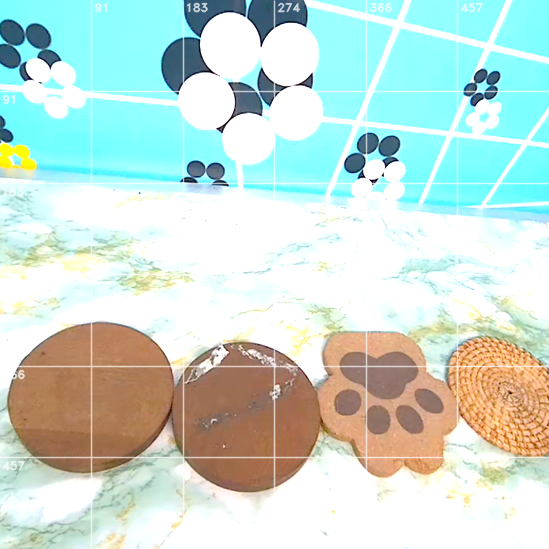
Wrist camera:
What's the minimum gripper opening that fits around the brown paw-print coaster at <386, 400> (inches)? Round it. 4 in
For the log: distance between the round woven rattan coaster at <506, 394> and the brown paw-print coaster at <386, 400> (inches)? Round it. 4 in
